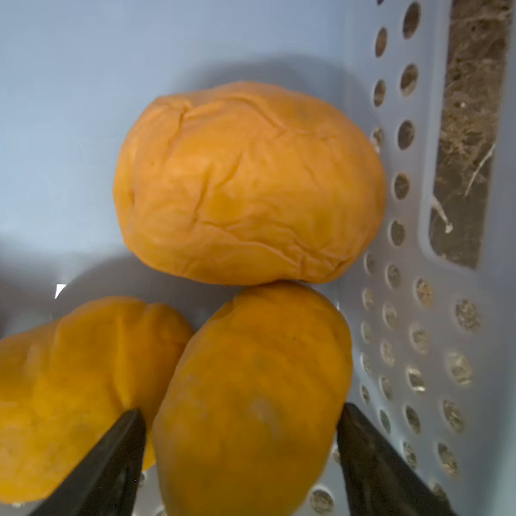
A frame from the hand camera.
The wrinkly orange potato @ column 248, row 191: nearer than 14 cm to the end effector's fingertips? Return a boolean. True
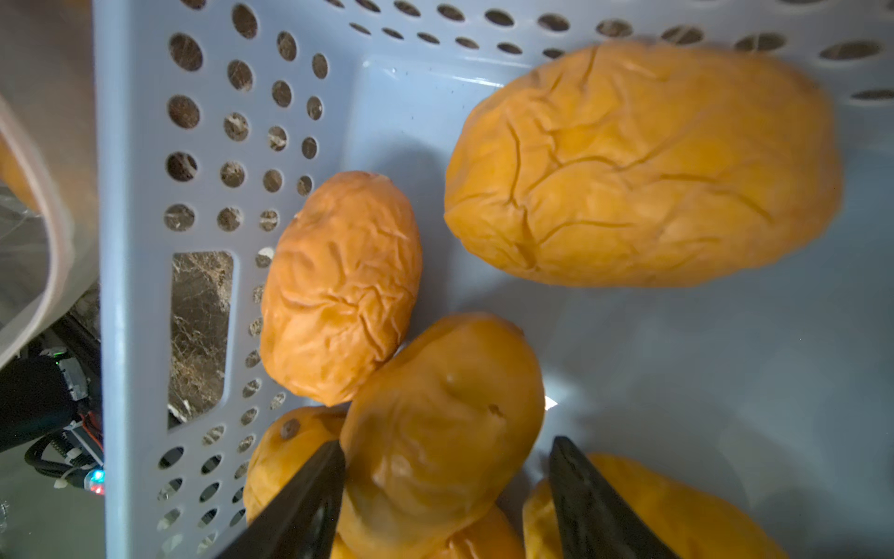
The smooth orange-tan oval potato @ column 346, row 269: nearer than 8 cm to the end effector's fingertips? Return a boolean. True
